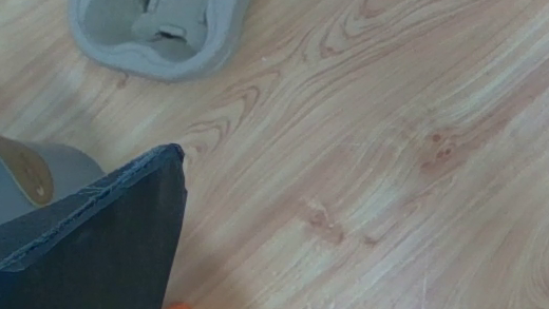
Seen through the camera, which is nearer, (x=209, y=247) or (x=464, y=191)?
(x=464, y=191)

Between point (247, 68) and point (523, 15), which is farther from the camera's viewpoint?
point (247, 68)

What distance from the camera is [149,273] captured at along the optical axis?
5.26 inches

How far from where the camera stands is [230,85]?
0.475 meters

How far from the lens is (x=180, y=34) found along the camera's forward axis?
1.505 ft

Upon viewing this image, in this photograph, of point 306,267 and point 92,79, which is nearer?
point 306,267

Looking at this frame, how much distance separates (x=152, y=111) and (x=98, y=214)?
38.5 centimetres

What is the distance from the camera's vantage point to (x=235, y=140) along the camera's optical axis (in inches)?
18.55

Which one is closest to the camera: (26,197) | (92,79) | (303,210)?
(26,197)

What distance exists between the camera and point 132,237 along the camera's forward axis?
0.406 feet

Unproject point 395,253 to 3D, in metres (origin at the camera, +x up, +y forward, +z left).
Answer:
(-0.063, 0.438, -0.078)

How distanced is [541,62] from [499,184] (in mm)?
82

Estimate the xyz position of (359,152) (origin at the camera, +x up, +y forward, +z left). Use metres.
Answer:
(0.002, 0.448, -0.056)

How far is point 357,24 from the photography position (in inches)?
17.80

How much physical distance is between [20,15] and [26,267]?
471 mm

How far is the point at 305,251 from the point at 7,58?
258 millimetres

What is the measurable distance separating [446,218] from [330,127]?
95 mm

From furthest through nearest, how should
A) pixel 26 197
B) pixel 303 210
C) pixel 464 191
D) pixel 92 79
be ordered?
1. pixel 92 79
2. pixel 303 210
3. pixel 464 191
4. pixel 26 197

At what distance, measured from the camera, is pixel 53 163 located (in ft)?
1.458

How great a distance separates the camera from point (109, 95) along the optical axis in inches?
19.63

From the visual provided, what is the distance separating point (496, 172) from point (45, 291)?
0.369m

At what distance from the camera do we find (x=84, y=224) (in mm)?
106

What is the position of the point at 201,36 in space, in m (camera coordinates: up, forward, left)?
(0.078, 0.458, 0.047)
